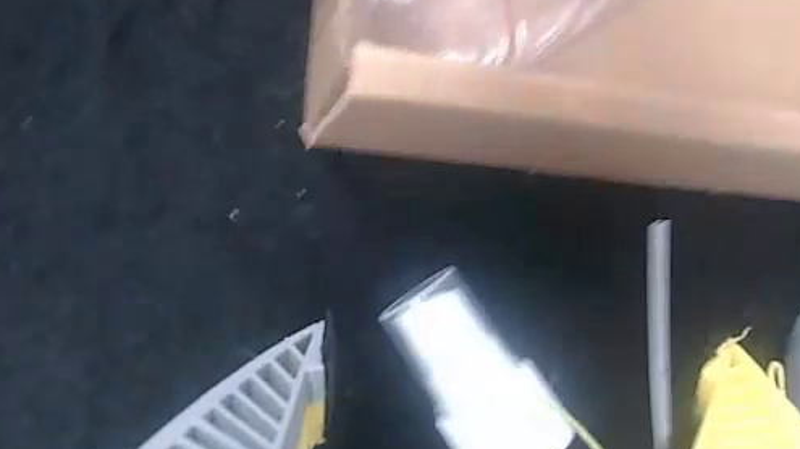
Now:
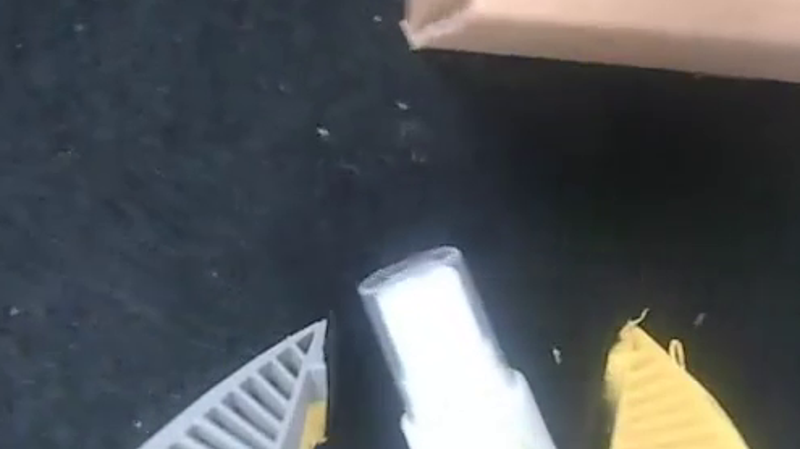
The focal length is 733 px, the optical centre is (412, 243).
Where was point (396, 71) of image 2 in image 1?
[295, 166]
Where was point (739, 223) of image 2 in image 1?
[579, 290]
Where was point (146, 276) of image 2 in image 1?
[70, 338]
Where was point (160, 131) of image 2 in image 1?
[92, 210]
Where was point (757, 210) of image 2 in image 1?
[592, 280]
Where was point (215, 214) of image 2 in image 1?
[137, 281]
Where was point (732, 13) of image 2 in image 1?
[535, 101]
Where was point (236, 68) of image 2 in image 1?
[161, 160]
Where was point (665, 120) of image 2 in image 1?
[514, 207]
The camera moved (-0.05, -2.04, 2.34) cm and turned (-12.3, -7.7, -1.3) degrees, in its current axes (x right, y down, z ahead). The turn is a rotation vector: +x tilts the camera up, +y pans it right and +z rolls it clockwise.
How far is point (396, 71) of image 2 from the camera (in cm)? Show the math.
Match in image 1: (295, 166)
Lens distortion: small
With the camera's turn undone = (295, 166) rotated by (12.3, 7.7, 1.3) degrees = (395, 1)
Shift in y = 1 - 71 = -70 px
Pixels from centre = 1 - 243 = -242 px
Depth = (focal length · move down - pixels from centre · move ahead) / shift = (733 · (-2.04) - (-242) · 2.34) / (-70) = (-1495.32 - (-566.28)) / (-70) = -929.04 / (-70) = 13.3 cm
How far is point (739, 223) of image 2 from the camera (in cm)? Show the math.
Match in image 1: (579, 290)
Lens distortion: small
With the camera's turn undone = (579, 290) rotated by (12.3, 7.7, 1.3) degrees = (690, 135)
Shift in y = 135 - 223 = -88 px
Pixels from centre = 135 - 243 = -108 px
Depth = (focal length · move down - pixels from centre · move ahead) / shift = (733 · (-2.04) - (-108) · 2.34) / (-88) = (-1495.32 - (-252.72)) / (-88) = -1242.6 / (-88) = 14.1 cm
